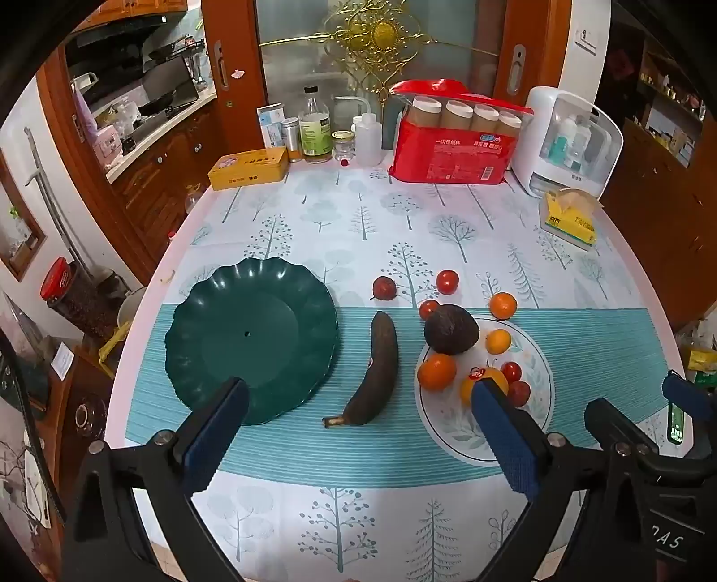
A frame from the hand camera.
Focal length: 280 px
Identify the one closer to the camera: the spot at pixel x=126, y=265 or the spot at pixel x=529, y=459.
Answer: spot at pixel x=529, y=459
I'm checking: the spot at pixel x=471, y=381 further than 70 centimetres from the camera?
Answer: No.
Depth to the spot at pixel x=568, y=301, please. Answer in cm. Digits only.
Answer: 37.0
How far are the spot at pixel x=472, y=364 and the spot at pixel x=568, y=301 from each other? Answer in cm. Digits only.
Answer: 23.7
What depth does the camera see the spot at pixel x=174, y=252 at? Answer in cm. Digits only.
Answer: 43.7
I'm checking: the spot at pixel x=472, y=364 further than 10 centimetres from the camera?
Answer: Yes.
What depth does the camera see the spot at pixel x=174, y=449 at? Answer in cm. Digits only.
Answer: 6.1
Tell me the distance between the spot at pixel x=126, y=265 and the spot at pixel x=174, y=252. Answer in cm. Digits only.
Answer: 90.4
